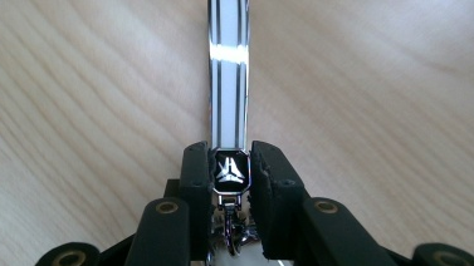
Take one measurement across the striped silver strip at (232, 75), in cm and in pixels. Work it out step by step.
Real size: about 1.4 cm
Endpoints: (210, 75), (248, 75)
Apparent size = 248 - 210 = 38 px
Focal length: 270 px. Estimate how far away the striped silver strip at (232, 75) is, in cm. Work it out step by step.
Depth = focal length * real size / apparent size = 270 * 1.4 / 38 = 9.9 cm
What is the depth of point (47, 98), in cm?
12.2
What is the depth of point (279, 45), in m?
0.134
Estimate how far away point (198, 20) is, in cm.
13.2
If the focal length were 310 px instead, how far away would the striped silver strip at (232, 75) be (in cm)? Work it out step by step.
Depth = focal length * real size / apparent size = 310 * 1.4 / 38 = 11.4 cm
